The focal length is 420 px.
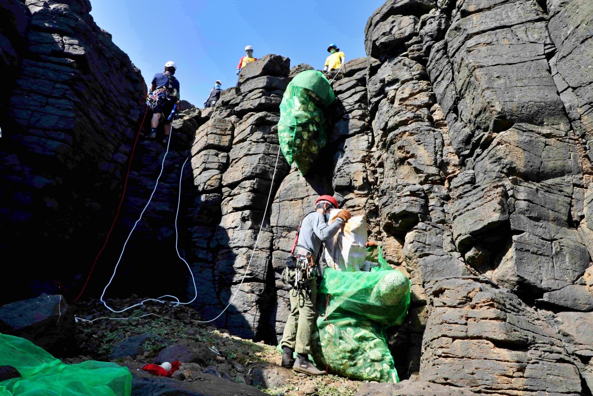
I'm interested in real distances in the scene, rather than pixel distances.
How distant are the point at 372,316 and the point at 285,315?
11.4 ft

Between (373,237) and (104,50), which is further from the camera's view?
(104,50)

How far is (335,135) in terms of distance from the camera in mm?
10578

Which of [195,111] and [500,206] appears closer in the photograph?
[500,206]

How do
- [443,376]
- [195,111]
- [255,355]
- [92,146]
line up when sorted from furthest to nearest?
[195,111]
[92,146]
[255,355]
[443,376]

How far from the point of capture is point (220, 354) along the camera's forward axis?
748cm

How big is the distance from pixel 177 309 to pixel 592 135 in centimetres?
911

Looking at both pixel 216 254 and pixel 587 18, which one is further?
pixel 216 254

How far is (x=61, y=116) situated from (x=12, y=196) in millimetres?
2171

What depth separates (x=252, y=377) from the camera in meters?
6.66

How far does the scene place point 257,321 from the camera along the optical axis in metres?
10.0

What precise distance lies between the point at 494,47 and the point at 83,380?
7970 millimetres

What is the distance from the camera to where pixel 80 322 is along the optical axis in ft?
26.8

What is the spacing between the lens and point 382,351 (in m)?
6.61

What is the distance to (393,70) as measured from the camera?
9.53 m

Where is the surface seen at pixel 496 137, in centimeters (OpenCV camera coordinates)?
(334, -101, 700)

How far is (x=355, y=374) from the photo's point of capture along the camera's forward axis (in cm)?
653

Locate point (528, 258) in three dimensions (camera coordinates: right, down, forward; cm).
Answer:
(340, 89, 612)

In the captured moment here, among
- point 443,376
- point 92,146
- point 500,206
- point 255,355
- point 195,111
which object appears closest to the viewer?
point 443,376

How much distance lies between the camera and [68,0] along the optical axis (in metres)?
11.8

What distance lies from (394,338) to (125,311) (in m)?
5.77

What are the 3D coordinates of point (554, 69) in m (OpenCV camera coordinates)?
(4.39, -2.19, 7.10)

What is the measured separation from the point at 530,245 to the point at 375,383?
3050 mm
